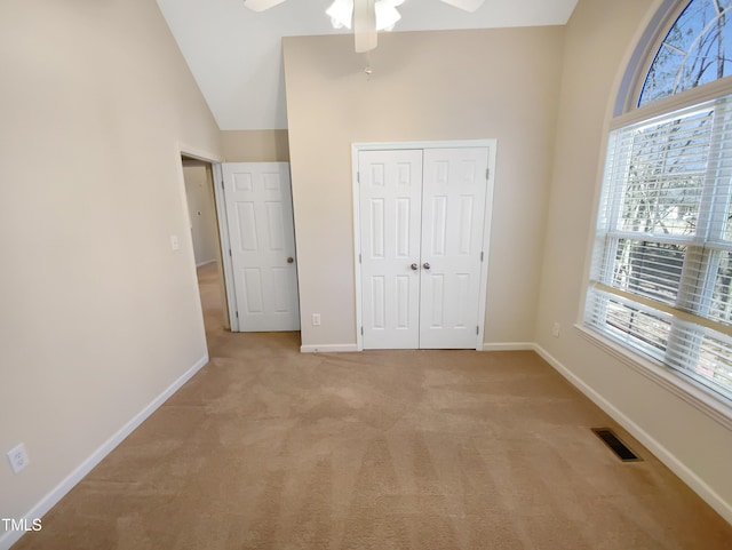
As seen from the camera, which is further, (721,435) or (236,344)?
(236,344)

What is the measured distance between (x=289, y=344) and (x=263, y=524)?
1.99m

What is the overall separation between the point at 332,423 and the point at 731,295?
7.76ft

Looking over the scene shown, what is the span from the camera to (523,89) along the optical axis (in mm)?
2559

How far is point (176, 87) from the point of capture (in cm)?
251

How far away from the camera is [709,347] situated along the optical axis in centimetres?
155

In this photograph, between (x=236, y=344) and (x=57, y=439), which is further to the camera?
(x=236, y=344)

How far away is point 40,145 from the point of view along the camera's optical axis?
1473mm

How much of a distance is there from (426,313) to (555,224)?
146 cm

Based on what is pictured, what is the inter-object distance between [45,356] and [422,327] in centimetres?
275

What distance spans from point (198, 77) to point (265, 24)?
2.82 feet

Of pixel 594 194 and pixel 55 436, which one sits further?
pixel 594 194

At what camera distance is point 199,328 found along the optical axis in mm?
2836

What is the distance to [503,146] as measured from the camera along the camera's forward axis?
266 centimetres

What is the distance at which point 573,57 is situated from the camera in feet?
7.81

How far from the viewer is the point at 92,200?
1750 mm

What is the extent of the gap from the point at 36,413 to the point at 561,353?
3634 mm

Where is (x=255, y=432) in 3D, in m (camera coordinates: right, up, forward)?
(-0.76, -1.09, 1.99)

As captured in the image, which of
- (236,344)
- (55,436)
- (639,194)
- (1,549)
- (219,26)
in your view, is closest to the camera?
(1,549)

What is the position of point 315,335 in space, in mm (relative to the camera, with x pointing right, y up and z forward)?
(-542, -645, 3076)

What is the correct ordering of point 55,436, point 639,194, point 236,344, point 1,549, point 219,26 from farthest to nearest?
point 236,344
point 219,26
point 639,194
point 55,436
point 1,549

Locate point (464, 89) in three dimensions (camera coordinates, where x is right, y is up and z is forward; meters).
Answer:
(0.88, 1.65, 2.57)

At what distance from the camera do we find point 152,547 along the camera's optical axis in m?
1.31
